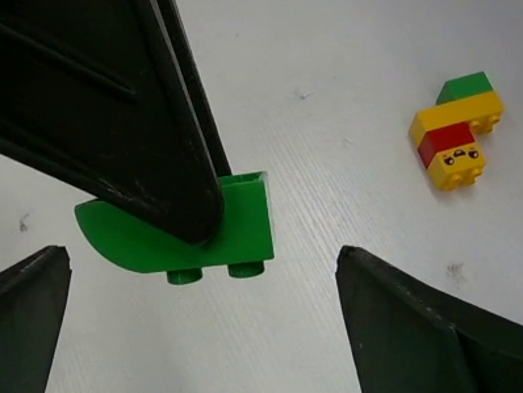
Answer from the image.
Answer: to be horizontally centred in the photo, the green brick near (472, 84) moves left.
With the camera unmoved, the horizontal direction the yellow brick near (481, 108) must move in to be centred is left.
